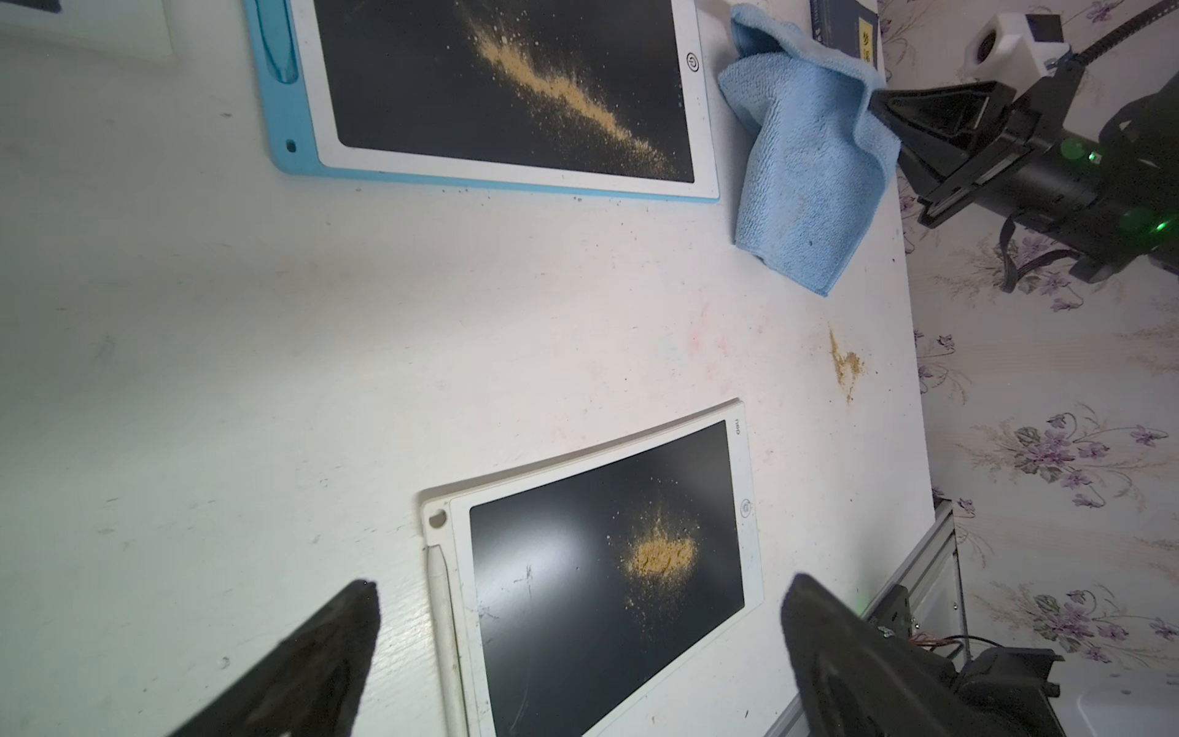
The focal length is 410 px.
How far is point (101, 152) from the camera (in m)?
0.139
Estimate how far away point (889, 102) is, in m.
0.319
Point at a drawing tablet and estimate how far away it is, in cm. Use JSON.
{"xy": [595, 561], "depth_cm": 24.7}
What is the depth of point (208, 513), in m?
0.150
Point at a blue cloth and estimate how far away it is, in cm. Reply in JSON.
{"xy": [796, 88], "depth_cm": 31.6}
